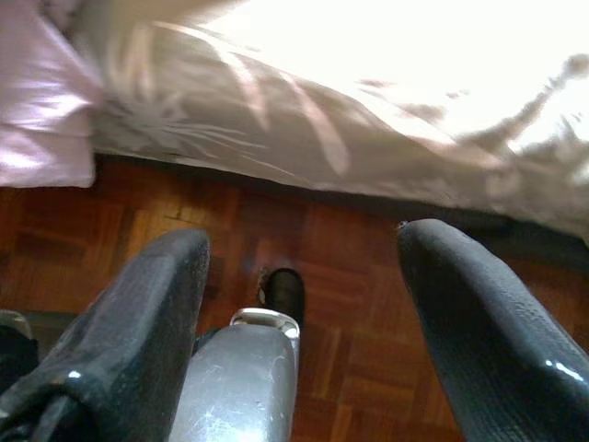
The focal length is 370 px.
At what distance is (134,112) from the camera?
1.005 ft

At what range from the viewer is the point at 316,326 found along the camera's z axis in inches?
27.37

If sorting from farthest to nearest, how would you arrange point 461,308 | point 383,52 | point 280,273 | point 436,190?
point 280,273
point 436,190
point 383,52
point 461,308

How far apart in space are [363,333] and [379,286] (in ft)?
0.31

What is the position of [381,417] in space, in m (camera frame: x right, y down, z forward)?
(0.173, 0.381, 0.696)

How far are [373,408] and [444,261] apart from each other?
72.3 cm

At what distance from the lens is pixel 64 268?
69.9 centimetres

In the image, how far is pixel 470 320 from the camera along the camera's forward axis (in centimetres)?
6.7

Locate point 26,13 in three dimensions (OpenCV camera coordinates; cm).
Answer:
(-17.1, -13.3, 23.6)

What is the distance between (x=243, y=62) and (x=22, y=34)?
0.14m

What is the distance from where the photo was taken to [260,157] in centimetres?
34.5

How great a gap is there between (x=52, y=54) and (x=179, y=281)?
0.873 feet

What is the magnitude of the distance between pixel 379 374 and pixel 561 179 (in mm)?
523

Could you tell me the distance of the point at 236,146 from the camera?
336 mm

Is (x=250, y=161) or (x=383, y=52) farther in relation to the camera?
(x=250, y=161)

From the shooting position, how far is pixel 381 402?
69.6 centimetres

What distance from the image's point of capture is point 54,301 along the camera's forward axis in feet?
2.29

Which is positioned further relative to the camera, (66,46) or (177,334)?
(66,46)

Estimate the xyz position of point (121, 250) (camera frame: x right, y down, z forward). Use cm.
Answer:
(-32.4, 6.0, 69.9)

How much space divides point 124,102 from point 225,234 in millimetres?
417

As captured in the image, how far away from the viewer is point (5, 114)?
25.2cm

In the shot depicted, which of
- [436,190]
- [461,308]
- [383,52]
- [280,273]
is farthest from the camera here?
[280,273]
